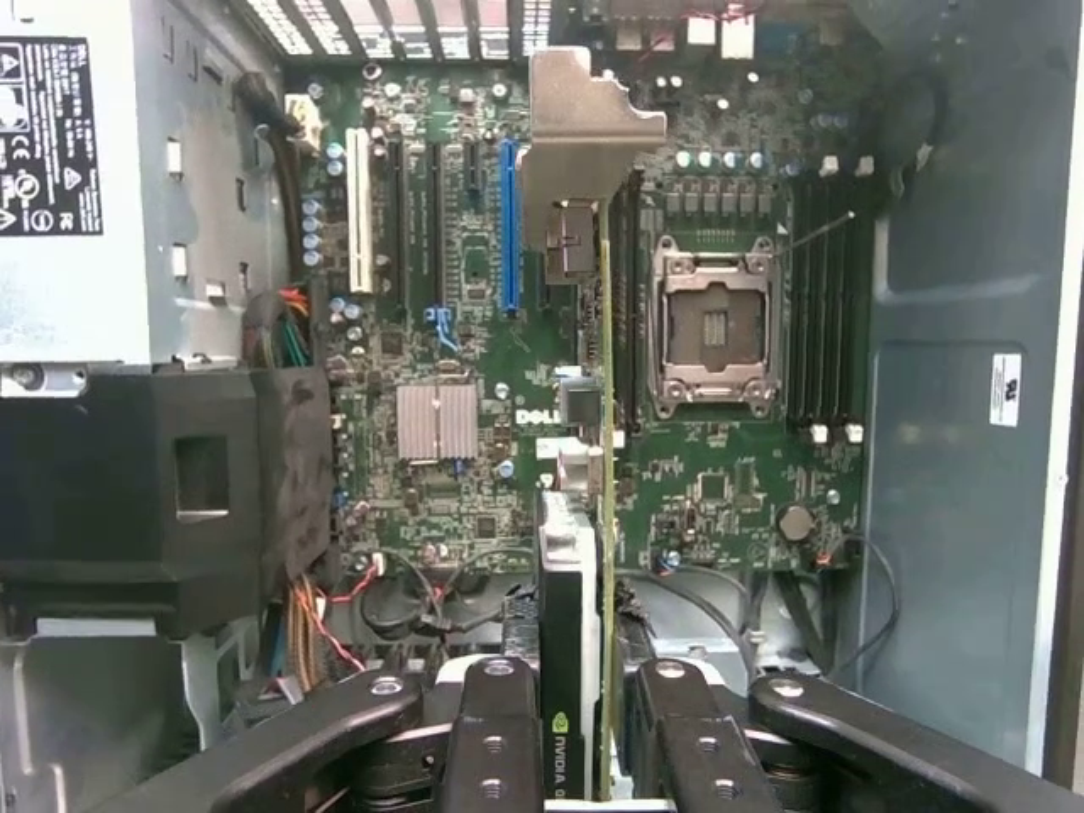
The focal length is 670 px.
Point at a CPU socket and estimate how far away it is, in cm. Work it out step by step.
Position in the image: (713, 327)
Endpoints: (713, 253), (713, 402)
Size in the image = 402 - 253 = 149 px
Actual size ≈ 8.4 cm
Distance from the camera = focal length * actual size / size in the image = 670 * 8.4 / 149 = 37.8 cm
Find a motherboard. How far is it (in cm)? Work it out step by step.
Position in the image: (459, 492)
Endpoints: (328, 318), (868, 297)
Size in the image = sqrt((868 - 328)^2 + (318 - 297)^2) = 540 px
Actual size ≈ 30.5 cm
Distance from the camera = focal length * actual size / size in the image = 670 * 30.5 / 540 = 37.8 cm
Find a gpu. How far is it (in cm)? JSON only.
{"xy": [576, 559], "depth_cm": 12.7}
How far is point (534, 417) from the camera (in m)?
0.382
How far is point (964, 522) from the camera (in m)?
0.301
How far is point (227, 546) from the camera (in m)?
0.255
